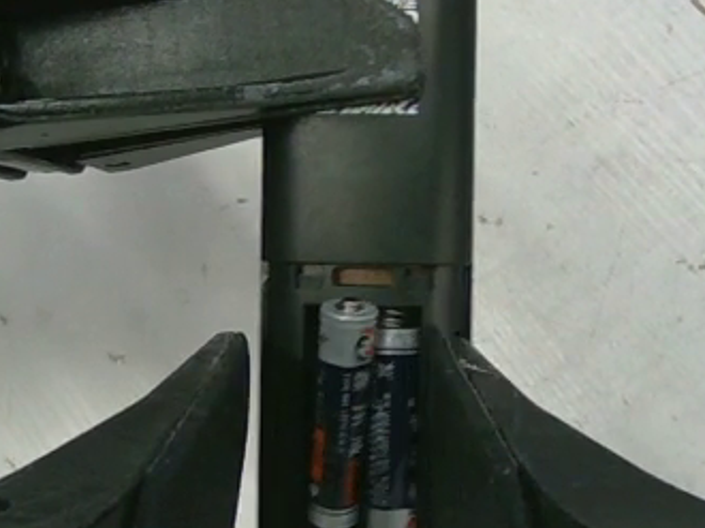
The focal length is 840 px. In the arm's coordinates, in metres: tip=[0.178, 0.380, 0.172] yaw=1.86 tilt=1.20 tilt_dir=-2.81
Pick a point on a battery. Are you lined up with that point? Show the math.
Battery: pixel (345, 317)
Where the gripper would land, going straight down: (336, 355)
Gap right in the picture ≈ 0.002 m
Gap up in the picture ≈ 0.006 m
Picture right, in the arm's axes = (cos(yaw), sin(yaw)) = (cos(1.86), sin(1.86)) = (-0.285, 0.958)
Picture up, in the arm's axes = (-sin(yaw), cos(yaw)) = (-0.958, -0.285)
Move = gap right × picture right + gap up × picture up = 0.002 × (-0.285, 0.958) + 0.006 × (-0.958, -0.285) = (-0.006, 0.000) m
New position = tip + move = (0.178, 0.380) + (-0.006, 0.000) = (0.172, 0.380) m
Distance to move = √((-0.006)² + 0.000²) = 0.006 m
Lined up (within 0.02 m)? 0.006 < 0.02, so yes
